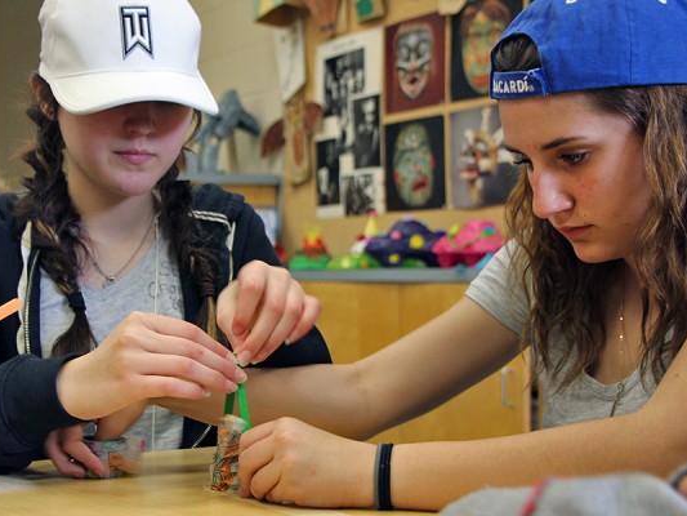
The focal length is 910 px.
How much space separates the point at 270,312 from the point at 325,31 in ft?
9.41

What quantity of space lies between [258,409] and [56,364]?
34cm

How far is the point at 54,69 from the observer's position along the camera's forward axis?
50.7 inches

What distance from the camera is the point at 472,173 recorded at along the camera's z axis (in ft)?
9.84

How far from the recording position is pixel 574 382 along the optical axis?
120 centimetres

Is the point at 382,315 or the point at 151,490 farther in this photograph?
the point at 382,315

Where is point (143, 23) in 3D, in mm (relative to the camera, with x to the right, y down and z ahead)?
(-277, -324, 1265)

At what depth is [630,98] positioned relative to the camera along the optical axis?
1.02 m

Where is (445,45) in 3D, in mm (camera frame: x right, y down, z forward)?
(350, -729, 3132)

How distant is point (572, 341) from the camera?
4.01 feet

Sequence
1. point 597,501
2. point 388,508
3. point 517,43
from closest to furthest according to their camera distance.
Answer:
1. point 597,501
2. point 388,508
3. point 517,43

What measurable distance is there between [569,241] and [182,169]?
0.66 metres

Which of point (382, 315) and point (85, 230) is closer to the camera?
point (85, 230)

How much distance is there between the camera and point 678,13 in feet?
3.41

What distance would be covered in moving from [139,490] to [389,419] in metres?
0.43

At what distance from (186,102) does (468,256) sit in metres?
1.50

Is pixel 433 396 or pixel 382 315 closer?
pixel 433 396

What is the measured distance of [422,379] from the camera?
50.9 inches

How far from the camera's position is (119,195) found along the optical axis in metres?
1.38

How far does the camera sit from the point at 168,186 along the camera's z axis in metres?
1.45

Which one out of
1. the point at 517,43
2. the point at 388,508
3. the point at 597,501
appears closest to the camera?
the point at 597,501

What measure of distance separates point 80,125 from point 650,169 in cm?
76

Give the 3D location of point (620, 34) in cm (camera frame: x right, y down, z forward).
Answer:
(30, -25, 100)
